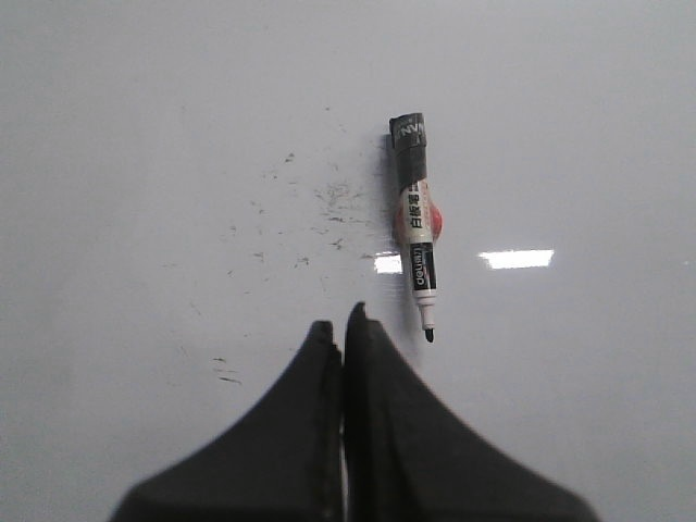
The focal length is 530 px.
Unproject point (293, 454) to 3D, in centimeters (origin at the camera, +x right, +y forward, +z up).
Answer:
(-0.7, 6.8, -2.7)

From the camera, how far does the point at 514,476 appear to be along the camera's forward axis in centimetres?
6.5

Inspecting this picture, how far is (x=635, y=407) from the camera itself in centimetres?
33.1

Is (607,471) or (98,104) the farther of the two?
(98,104)

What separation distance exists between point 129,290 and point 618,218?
315 millimetres

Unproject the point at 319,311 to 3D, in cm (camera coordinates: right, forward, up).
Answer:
(-1.9, 33.6, -4.7)

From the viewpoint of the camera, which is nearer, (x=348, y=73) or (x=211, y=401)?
(x=211, y=401)

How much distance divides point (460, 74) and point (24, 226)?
0.298 metres

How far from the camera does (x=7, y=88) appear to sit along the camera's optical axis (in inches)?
13.67

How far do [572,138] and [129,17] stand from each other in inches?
11.90

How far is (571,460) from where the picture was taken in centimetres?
32.7

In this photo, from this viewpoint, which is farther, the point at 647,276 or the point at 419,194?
the point at 647,276

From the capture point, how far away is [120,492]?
1.057 feet

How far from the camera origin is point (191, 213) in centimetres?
34.2

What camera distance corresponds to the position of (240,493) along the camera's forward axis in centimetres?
5.7

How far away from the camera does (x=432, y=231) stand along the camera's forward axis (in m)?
0.323

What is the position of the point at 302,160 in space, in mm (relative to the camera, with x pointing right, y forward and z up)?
(-30, 347, 50)

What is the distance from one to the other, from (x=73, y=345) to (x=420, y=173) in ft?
0.779

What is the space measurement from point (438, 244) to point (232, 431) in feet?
0.914

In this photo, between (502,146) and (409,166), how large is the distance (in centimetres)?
7.4

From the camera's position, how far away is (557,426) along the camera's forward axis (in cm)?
32.9
